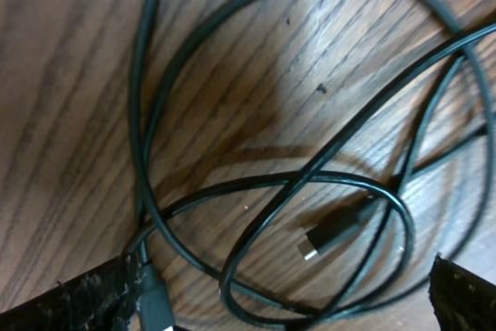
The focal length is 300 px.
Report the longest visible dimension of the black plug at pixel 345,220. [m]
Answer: 0.04m
